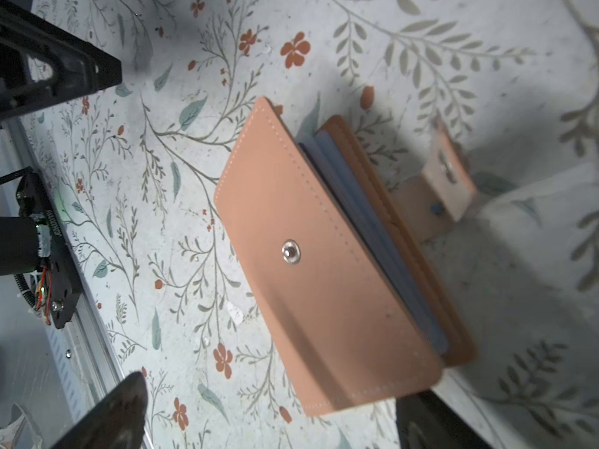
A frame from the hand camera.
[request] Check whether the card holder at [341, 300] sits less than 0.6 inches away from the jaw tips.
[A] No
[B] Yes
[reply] A
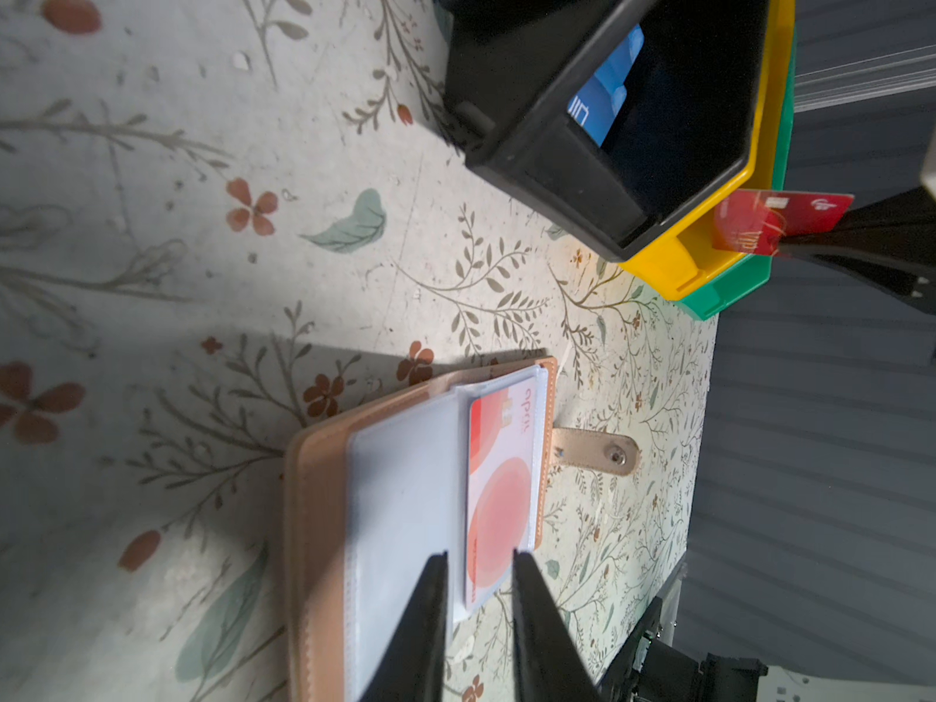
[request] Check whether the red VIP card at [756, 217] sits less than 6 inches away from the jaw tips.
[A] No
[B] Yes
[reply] A
